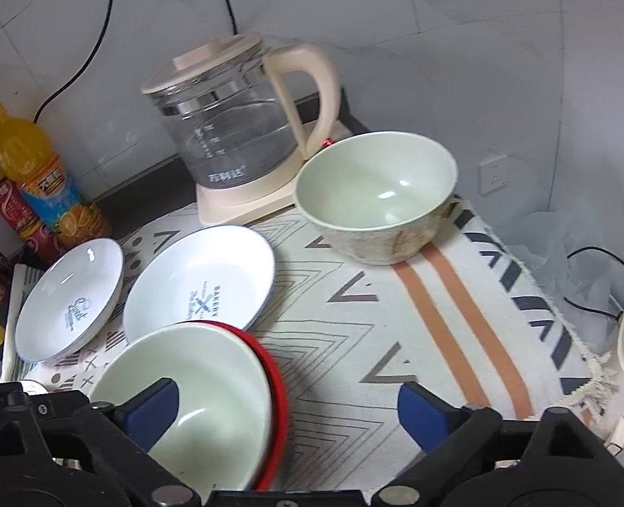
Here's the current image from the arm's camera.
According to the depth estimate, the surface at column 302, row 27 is 50.6 centimetres from the camera.
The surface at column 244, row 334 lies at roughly 24.9 centimetres from the camera.
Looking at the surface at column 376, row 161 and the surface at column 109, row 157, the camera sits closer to the surface at column 376, row 161.
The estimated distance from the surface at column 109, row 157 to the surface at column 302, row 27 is 35.6 centimetres.
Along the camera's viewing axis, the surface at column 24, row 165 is 40.5 centimetres out.
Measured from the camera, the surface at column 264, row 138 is 40.4 centimetres away.
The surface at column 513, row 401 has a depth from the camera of 24.2 centimetres.
